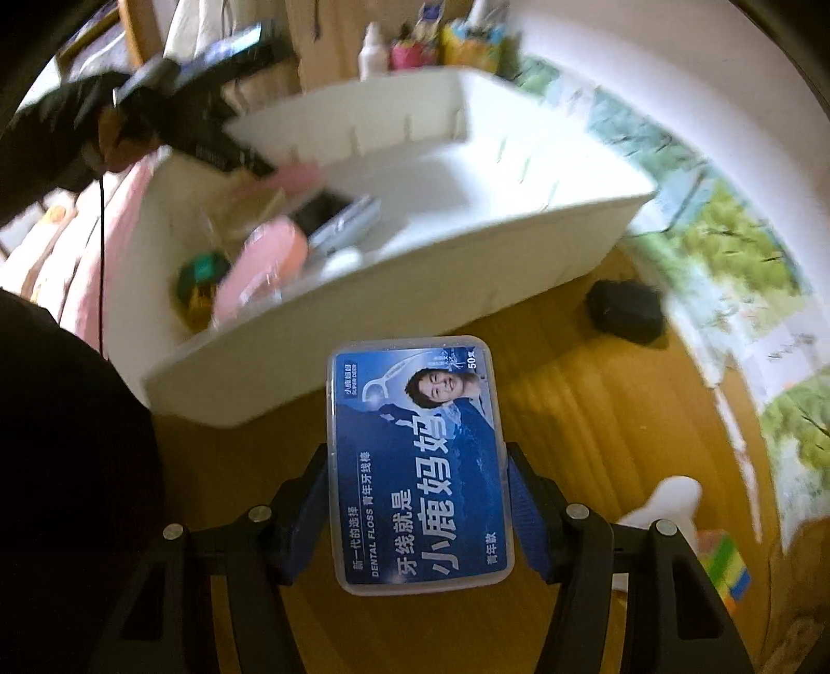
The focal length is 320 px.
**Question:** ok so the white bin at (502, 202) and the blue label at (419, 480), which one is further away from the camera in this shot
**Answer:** white bin

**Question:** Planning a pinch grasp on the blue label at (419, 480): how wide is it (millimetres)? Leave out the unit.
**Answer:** 53

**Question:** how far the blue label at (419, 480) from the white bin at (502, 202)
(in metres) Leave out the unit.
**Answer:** 0.242

